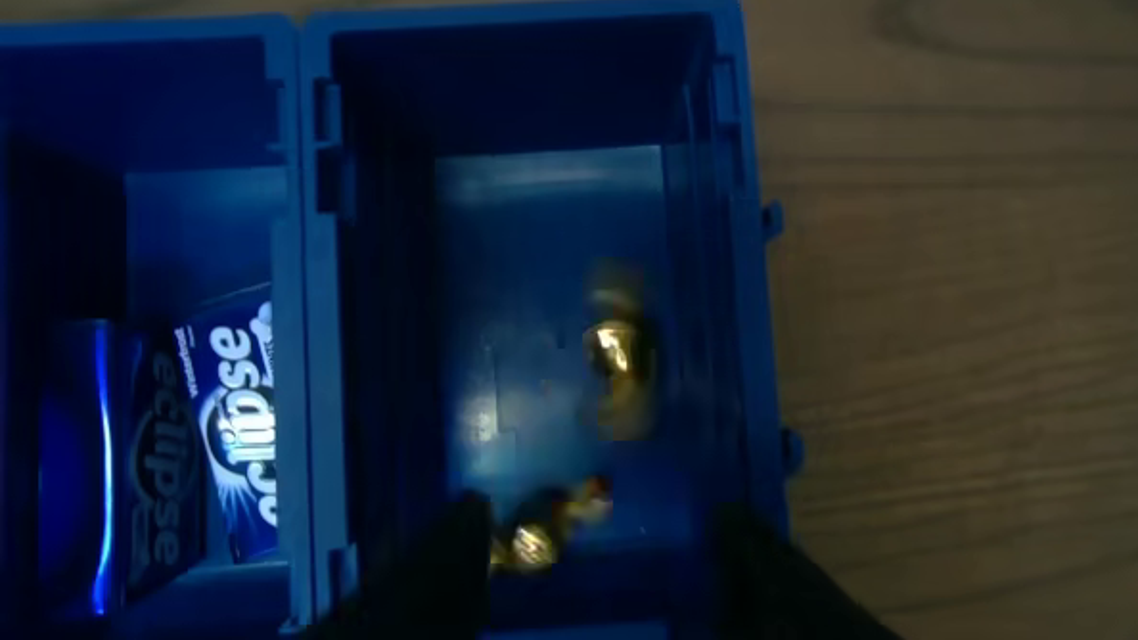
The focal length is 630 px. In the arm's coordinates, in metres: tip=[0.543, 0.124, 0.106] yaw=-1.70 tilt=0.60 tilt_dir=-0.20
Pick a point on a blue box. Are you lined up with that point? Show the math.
Blue box: pixel (397, 160)
Spot straight below the gripper: (595, 425)
Offset right in the picture ~ -0.059 m
Offset up in the picture ~ 0.077 m
Picture right, in the arm's axes = (cos(yaw), sin(yaw)) = (cos(-1.70), sin(-1.70)) = (-0.129, -0.992)
Picture up, in the arm's axes = (-sin(yaw), cos(yaw)) = (0.992, -0.129)
Move = offset right * picture right + offset up * picture up = -0.059 * (-0.129, -0.992) + 0.077 * (0.992, -0.129) = (0.084, 0.049) m
New position = tip + move = (0.543, 0.124) + (0.084, 0.049) = (0.627, 0.173) m
Length of the move = sqrt(0.084**2 + 0.049**2) = 0.097 m
Lined up (within 0.02 m)? 0.097 >= 0.02, so no
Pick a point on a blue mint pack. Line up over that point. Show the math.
Blue mint pack: pixel (223, 340)
Spot straight below the gripper: (595, 425)
Offset right in the picture ~ -0.115 m
Offset up in the picture ~ 0.025 m
Picture right, in the arm's axes = (cos(yaw), sin(yaw)) = (cos(-1.70), sin(-1.70)) = (-0.129, -0.992)
Picture up, in the arm's axes = (-sin(yaw), cos(yaw)) = (0.992, -0.129)
Move = offset right * picture right + offset up * picture up = -0.115 * (-0.129, -0.992) + 0.025 * (0.992, -0.129) = (0.040, 0.111) m
New position = tip + move = (0.543, 0.124) + (0.040, 0.111) = (0.583, 0.235) m
Length of the move = sqrt(0.040**2 + 0.111**2) = 0.118 m
Lined up to begin with (within 0.02 m)? 0.118 >= 0.02, so no
